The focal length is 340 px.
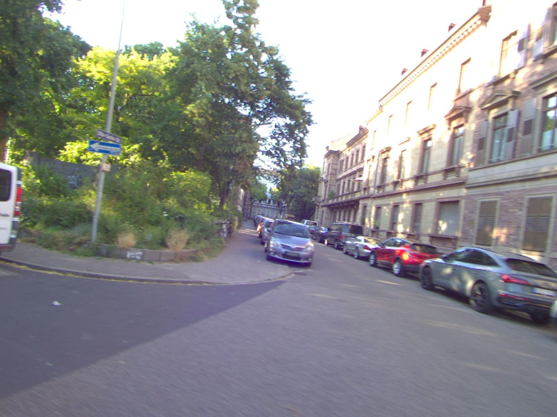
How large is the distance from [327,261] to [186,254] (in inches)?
311

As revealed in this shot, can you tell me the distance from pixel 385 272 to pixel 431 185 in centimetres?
870

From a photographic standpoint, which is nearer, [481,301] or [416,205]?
[481,301]

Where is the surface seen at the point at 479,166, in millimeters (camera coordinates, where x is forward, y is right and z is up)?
(17208, 9937, 1998)

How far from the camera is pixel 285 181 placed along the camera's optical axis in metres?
23.4

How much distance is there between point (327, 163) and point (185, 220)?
45328 millimetres

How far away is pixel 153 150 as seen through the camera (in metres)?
18.0

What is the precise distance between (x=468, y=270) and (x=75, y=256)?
34.1 ft

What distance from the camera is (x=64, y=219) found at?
402 inches

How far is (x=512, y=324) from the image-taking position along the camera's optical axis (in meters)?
7.89

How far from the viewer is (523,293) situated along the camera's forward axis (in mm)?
8086

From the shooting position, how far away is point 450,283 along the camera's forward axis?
33.7 ft

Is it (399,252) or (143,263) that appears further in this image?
(399,252)

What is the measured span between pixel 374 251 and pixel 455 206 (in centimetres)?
577

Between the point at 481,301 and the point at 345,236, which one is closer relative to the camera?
the point at 481,301

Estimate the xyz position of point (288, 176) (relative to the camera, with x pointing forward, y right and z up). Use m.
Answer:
(24.62, 0.69, 2.22)

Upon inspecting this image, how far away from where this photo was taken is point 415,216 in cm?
2332

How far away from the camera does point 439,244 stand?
19760 millimetres

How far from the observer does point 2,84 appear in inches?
498

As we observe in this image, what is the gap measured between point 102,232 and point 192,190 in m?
7.13

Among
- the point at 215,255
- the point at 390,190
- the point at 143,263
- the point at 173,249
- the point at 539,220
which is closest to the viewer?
the point at 143,263

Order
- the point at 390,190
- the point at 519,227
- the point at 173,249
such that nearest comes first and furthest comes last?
the point at 173,249, the point at 519,227, the point at 390,190

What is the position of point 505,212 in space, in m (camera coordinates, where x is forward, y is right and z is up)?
(15.14, 9.90, -0.18)
